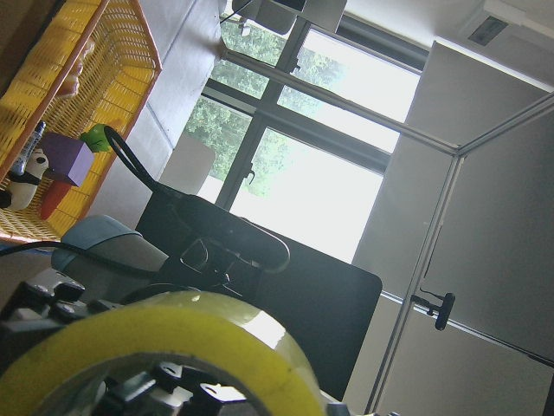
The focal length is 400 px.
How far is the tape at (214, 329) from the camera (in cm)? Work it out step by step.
Actual span ≈ 8.6 cm
Opposite edges: (25, 354), (303, 354)
Apparent span = 303 − 25 = 278 px
Depth = focal length × actual span ÷ apparent span = 400 × 8.6 ÷ 278 = 12.4 cm
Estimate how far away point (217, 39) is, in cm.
130.7
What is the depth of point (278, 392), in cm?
11.2
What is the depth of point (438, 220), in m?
1.340
